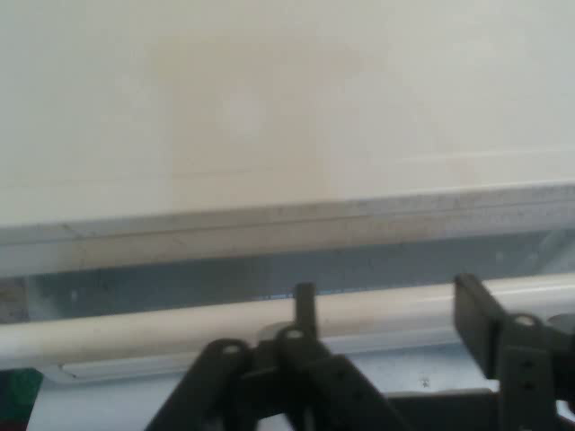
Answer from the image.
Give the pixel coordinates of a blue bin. Blue bin not found.
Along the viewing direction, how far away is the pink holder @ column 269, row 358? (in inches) Can't see any pink holder.
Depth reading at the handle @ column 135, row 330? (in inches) 9.5 inches.
